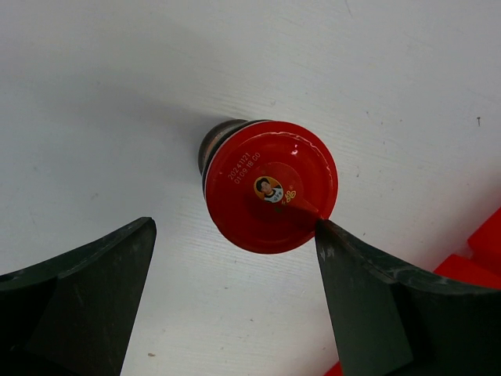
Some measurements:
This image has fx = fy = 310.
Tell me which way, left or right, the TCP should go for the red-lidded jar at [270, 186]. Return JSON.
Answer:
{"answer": "right"}
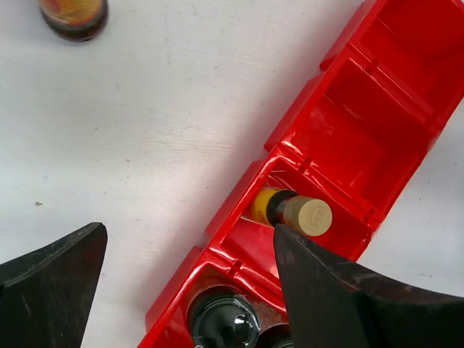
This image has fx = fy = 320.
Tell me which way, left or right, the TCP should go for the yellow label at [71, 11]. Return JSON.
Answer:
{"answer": "left"}
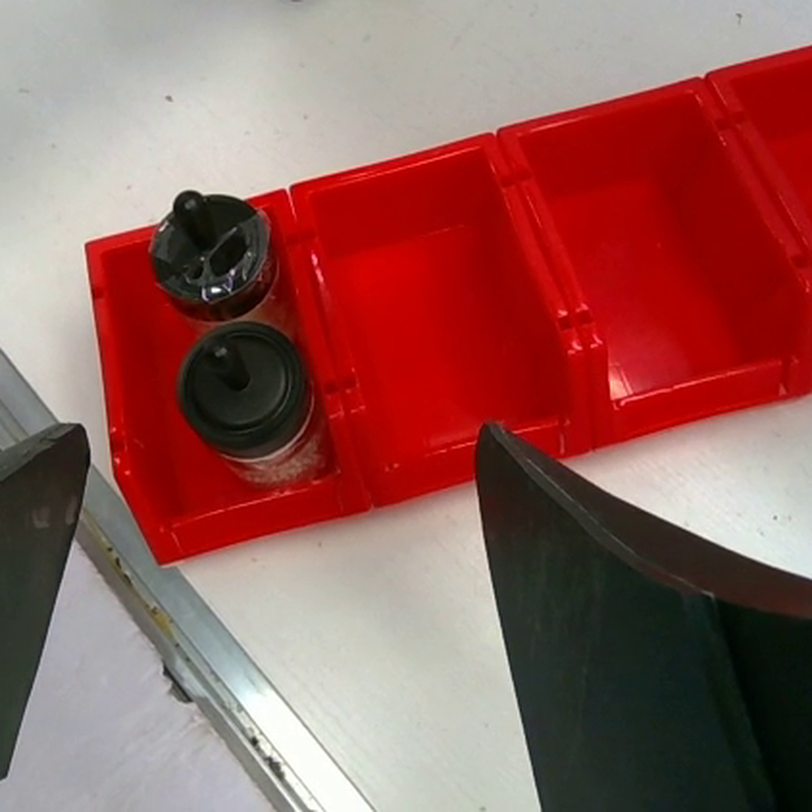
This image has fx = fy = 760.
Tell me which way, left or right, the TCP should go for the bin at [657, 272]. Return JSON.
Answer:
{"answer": "right"}
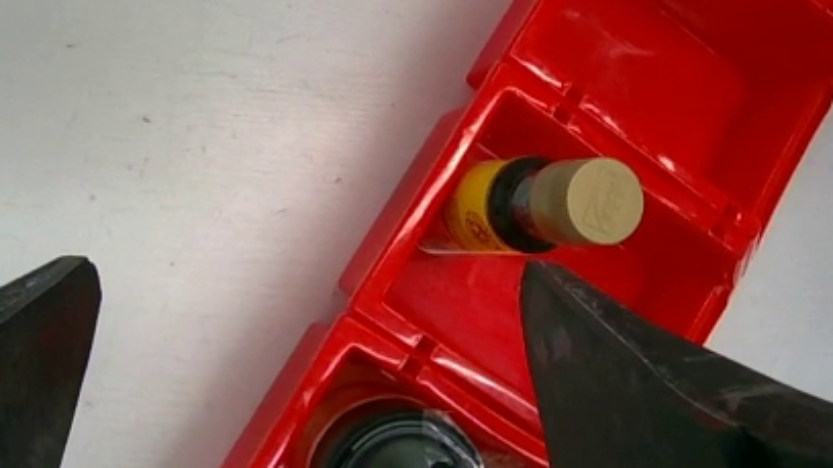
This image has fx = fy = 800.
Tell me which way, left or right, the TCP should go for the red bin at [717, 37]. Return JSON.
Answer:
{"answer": "right"}
